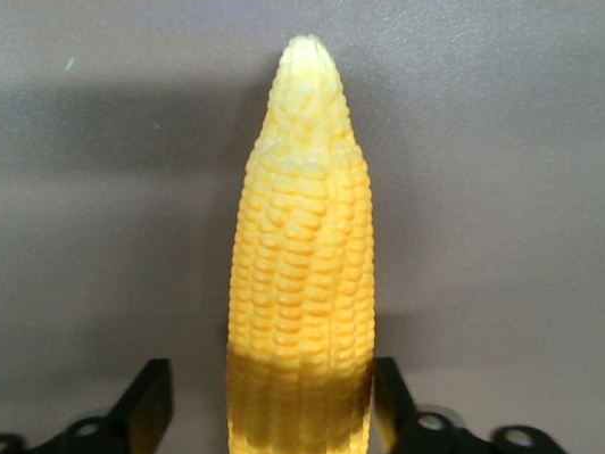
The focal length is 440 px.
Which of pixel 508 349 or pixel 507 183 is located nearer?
pixel 507 183

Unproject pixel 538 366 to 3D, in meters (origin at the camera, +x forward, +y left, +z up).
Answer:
(0.173, -0.093, -0.055)

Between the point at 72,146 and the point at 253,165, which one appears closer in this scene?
the point at 253,165

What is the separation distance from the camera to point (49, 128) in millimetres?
145

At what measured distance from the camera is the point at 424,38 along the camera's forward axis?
13.5 cm

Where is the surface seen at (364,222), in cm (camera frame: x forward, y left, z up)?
(12.7, -1.8, 0.1)

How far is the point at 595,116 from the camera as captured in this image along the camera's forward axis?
5.61 inches

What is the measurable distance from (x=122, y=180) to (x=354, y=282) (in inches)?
3.39

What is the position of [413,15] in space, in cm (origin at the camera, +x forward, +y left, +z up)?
(13.3, -3.4, 6.5)

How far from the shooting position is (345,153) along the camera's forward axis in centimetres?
12.0

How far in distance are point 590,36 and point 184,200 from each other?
0.14 meters

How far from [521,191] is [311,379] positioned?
95 millimetres

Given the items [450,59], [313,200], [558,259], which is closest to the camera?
[313,200]

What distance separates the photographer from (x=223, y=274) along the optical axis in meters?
0.16

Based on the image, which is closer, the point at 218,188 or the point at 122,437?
the point at 122,437

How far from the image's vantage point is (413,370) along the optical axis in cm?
17.4

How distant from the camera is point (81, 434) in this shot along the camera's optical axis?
10.9cm

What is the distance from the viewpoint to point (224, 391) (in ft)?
0.58

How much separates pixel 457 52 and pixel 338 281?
8.1 cm

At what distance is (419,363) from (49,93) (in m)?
0.16

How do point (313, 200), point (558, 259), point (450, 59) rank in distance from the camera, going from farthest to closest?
1. point (558, 259)
2. point (450, 59)
3. point (313, 200)

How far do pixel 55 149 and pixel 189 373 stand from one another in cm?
9.7

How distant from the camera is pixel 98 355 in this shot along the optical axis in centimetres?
17.3
